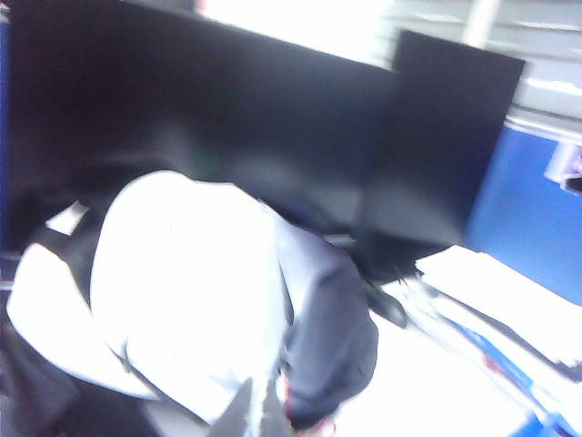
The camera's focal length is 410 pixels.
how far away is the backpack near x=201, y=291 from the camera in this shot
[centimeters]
The depth is 49.6 cm.
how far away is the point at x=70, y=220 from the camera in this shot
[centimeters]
The depth is 53.4 cm.
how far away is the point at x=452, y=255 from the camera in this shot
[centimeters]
The depth is 101.0 cm.
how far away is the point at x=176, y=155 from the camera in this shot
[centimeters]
The depth is 62.0 cm.
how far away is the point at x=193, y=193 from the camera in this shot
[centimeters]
The depth is 57.0 cm.
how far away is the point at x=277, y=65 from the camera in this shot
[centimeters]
The depth is 64.1 cm.
